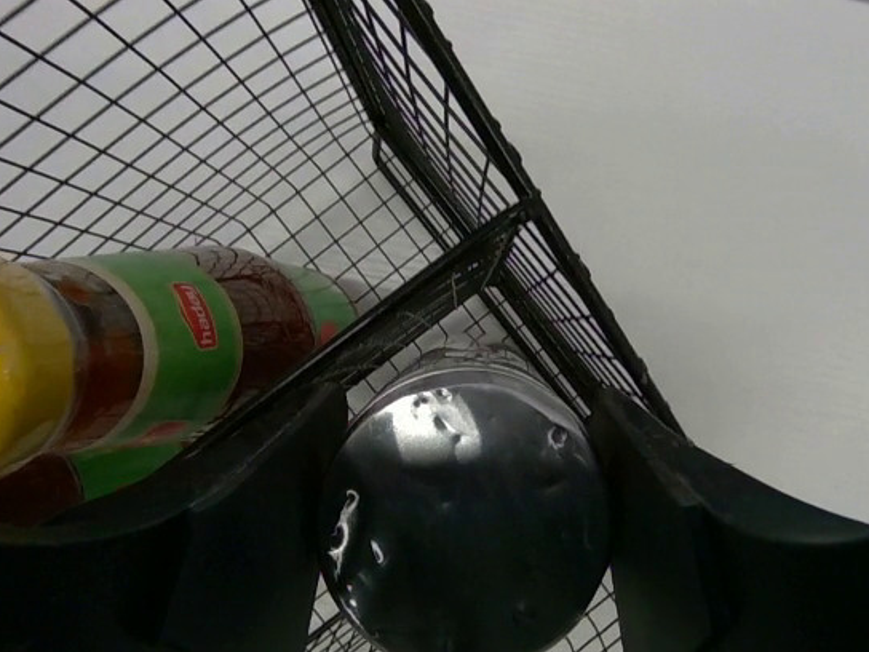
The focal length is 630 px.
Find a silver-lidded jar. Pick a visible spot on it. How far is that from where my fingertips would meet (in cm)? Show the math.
Where the fingertips would meet: at (470, 401), depth ≈ 14.9 cm
Silver-lidded jar: at (465, 528), depth ≈ 10.5 cm
Forward = object depth - fingertip depth = 10.5 - 14.9 = -4.4 cm
Right of the fingertips ≈ 0.1 cm
Down from the fingertips ≈ 1.6 cm
Distance = √(forward² + right² + down²) = √((-4.4)² + 0.1² + 1.6²) = 4.7 cm
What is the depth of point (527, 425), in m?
0.107
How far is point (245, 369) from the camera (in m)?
0.140
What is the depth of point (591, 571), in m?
0.106
